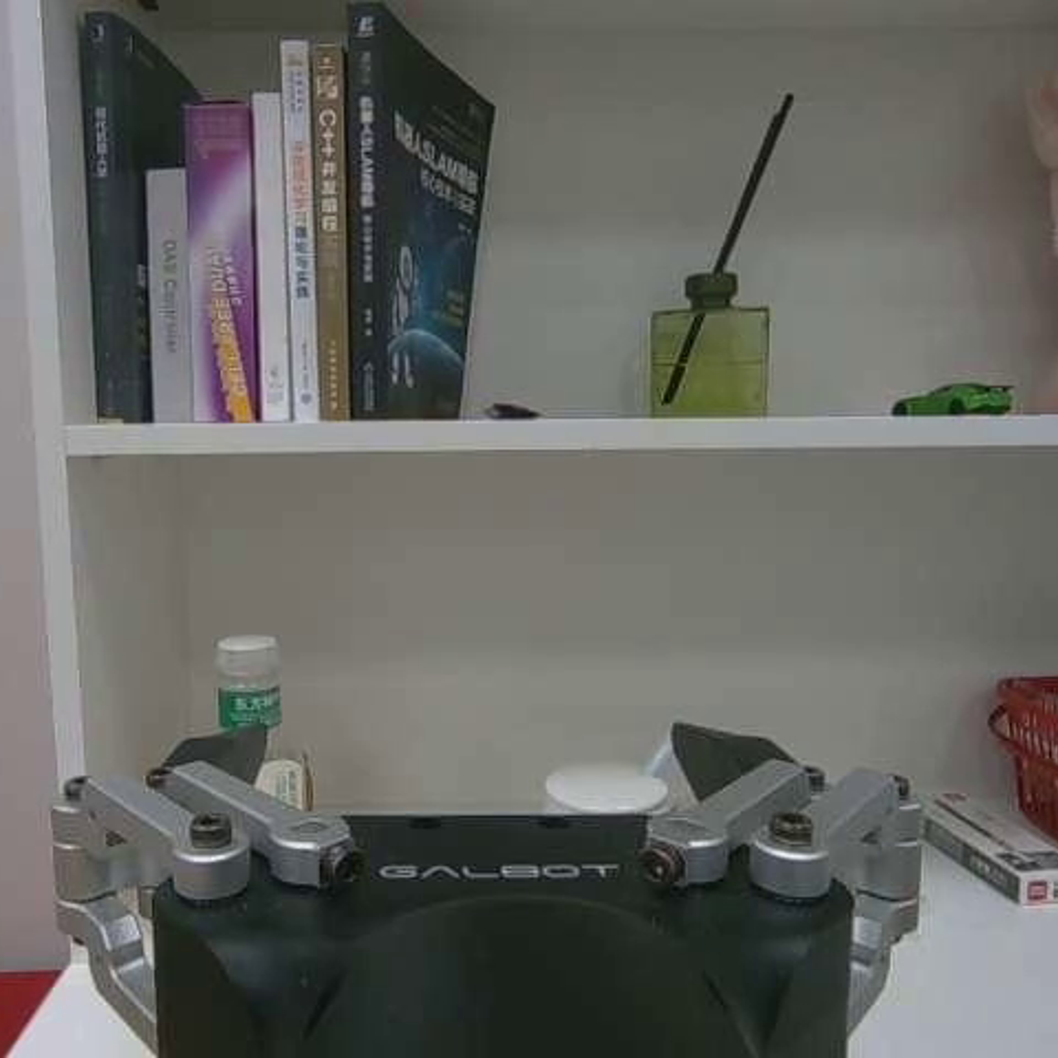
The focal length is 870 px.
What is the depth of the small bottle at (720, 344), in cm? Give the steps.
Physical size ≈ 8.9 cm
Edges: (651, 344), (768, 344)
Apparent size = 768 − 651 = 117 px
Distance = focal length × physical size ÷ apparent size = 870 × 8.9 ÷ 117 = 66.2 cm
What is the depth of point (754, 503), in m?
0.765
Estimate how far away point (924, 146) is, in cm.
73.0
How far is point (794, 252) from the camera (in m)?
0.742
